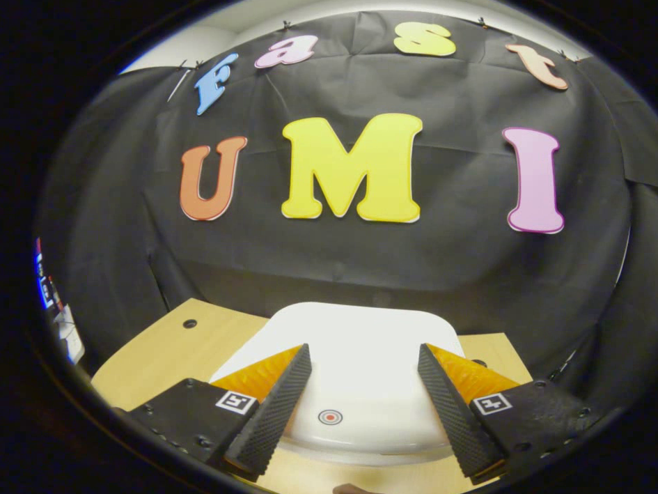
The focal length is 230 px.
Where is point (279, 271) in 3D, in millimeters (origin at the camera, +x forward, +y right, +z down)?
(620, -142, 77)

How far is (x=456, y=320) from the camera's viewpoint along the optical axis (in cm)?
51.1

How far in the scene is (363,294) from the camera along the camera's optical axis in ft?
1.84

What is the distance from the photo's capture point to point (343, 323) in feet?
0.79

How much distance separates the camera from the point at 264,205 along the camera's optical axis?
1.940 feet

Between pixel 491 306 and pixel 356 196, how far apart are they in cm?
48.9

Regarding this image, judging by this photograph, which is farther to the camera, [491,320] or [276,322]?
[491,320]

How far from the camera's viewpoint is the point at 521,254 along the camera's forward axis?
1.263ft

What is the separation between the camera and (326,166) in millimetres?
511

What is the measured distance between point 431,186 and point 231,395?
0.51 meters

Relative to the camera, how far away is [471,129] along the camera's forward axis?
0.37 m

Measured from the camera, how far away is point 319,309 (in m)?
0.27

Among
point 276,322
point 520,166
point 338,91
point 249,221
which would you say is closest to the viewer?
point 276,322

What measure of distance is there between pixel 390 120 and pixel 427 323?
489 mm

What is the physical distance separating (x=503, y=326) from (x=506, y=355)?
10.9cm

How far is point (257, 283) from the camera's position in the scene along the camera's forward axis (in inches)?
25.80

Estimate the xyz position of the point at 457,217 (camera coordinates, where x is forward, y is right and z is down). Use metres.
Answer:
(0.433, 0.284, -0.079)

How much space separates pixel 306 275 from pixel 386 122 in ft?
1.59

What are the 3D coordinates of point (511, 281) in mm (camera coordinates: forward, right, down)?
(416, 455, 97)

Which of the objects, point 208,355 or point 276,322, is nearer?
point 276,322

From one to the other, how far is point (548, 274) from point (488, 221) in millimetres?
267

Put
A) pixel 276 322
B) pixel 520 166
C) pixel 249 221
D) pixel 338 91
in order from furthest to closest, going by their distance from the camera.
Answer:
pixel 249 221 > pixel 338 91 > pixel 520 166 > pixel 276 322

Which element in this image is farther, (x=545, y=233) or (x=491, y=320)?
(x=491, y=320)
